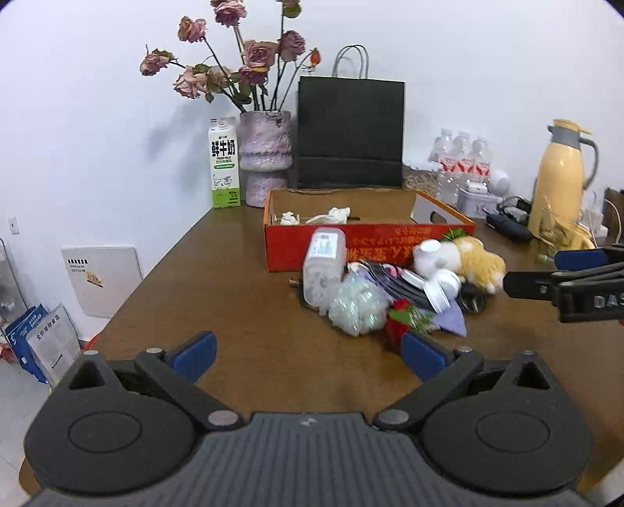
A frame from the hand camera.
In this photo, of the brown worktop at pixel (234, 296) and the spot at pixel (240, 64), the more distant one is the spot at pixel (240, 64).
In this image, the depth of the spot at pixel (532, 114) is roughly 0.65 m.
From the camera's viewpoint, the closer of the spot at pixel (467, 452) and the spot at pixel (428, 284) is the spot at pixel (467, 452).
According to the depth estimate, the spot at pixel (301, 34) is 0.60 m from the camera.
